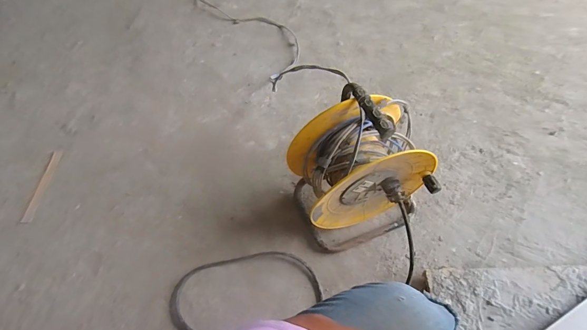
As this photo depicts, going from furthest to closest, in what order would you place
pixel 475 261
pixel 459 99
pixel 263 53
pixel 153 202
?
1. pixel 263 53
2. pixel 459 99
3. pixel 153 202
4. pixel 475 261

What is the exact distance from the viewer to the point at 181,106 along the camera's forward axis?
106.4cm

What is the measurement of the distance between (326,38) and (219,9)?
53.6cm

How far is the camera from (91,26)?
1428mm

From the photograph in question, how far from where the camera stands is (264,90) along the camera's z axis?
1.10 meters

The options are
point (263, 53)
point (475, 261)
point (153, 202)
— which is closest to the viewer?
point (475, 261)

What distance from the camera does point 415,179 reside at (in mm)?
695

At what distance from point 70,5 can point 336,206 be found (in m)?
1.76

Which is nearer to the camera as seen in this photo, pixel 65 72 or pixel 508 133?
pixel 508 133

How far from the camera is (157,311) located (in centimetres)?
68.9

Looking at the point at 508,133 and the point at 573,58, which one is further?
the point at 573,58

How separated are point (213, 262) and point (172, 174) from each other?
0.983 feet

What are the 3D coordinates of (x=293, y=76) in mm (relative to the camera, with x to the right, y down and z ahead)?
(1, -318, 1150)

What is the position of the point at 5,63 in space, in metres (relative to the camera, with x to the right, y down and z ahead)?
(-1.189, -0.418, 1.316)

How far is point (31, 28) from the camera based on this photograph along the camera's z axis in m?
1.49

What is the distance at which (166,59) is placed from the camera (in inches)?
48.61

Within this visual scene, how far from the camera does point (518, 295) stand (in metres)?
0.65

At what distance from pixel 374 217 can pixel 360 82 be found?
0.51m

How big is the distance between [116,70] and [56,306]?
2.709 feet

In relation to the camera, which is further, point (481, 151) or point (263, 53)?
point (263, 53)

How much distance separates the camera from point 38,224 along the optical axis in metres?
0.84

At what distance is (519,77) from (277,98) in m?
0.81

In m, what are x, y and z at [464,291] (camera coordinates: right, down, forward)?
(0.351, 0.259, 0.656)
